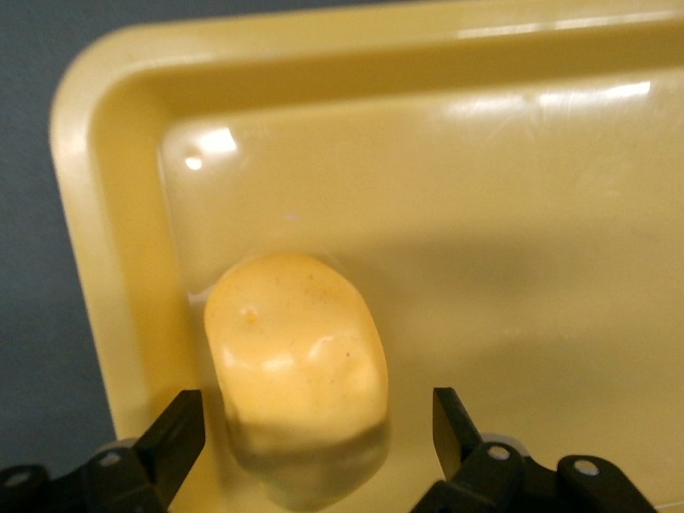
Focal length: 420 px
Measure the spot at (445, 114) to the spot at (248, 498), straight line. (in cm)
about 19.3 centimetres
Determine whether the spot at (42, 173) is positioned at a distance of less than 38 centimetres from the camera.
yes
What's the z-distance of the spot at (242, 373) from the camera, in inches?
about 5.2 inches
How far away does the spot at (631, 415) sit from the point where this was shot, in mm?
about 206 millimetres
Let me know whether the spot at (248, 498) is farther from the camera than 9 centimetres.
yes
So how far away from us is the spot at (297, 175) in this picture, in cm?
about 17.3 centimetres
